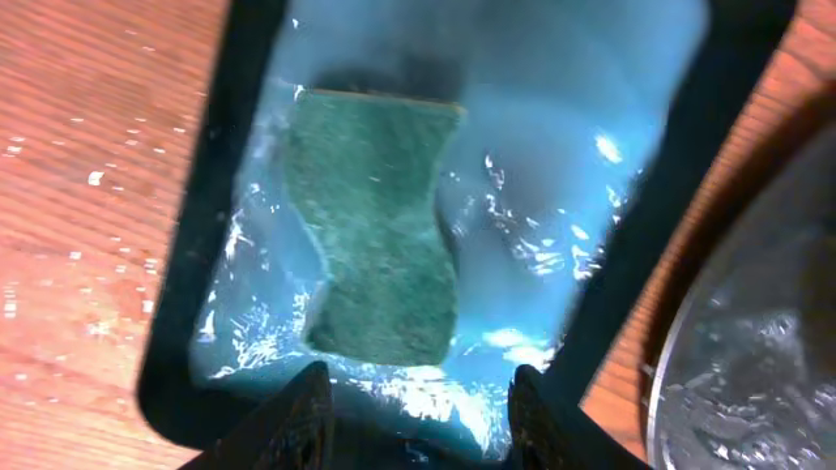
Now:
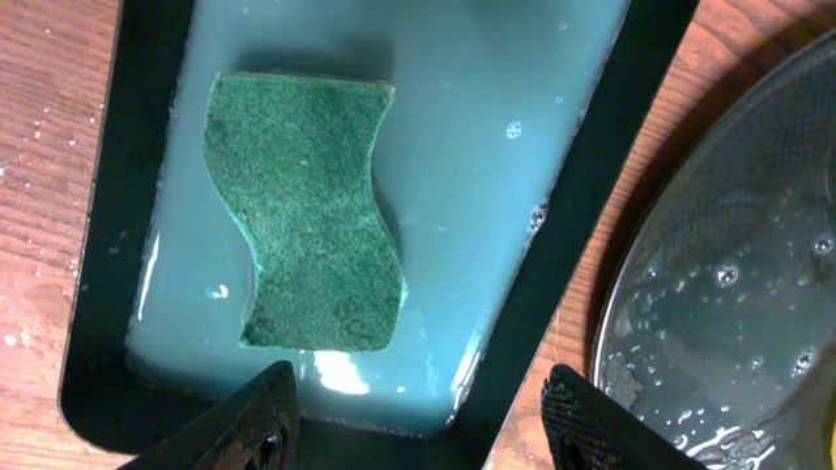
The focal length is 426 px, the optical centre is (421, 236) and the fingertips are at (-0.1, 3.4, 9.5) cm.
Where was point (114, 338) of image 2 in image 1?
[181, 336]
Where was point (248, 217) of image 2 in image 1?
[320, 228]
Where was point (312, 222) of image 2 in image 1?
[378, 237]
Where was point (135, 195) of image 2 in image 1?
[214, 201]
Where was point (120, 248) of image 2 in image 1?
[197, 251]
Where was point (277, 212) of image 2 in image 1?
[347, 225]
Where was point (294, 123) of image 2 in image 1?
[368, 141]
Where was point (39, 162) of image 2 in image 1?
[132, 168]
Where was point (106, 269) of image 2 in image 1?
[183, 270]
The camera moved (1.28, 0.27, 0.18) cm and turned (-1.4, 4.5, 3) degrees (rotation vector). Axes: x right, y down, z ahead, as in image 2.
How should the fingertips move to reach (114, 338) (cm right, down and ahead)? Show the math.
Match in image 1: (181, 336)
Lens distortion: small, but there's too little parallax to triangulate reliably
Depth by eye ~ 19.0 cm
Right of the camera ~ -13.9 cm
Down from the camera ~ 4.7 cm
Offset = (right, down, depth) - fingertips = (-13.9, 4.7, 19.0) - (-0.1, 3.4, 9.5) = (-13.8, 1.3, 9.5) cm
Between the fingers? no
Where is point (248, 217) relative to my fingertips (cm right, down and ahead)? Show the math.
Match in image 1: (320, 228)
Lens distortion: small
With the camera's turn undone = (320, 228) rotated by (1.4, -4.5, -3) degrees = (283, 224)
Parallax in x = 283 - 248 = 35 px
Pixels from centre = 283 - 421 = -138 px
Depth = (focal length * move right - pixels from centre * move ahead) / parallax = (426 * 1.28 - (-138) * 0.18) / 35 = (545.28 - (-24.84)) / 35 = 570.12 / 35 = 16.3 cm
Right of the camera = (x - centre x) * depth / focal length = (248 - 421) * 16.3 / 426 = -6.6 cm
Down from the camera = (y - centre y) * depth / focal length = (217 - 236) * 16.3 / 426 = -0.7 cm
Offset = (right, down, depth) - fingertips = (-6.6, -0.7, 16.3) - (-0.1, 3.4, 9.5) = (-6.5, -4.1, 6.8) cm
Between the fingers? no
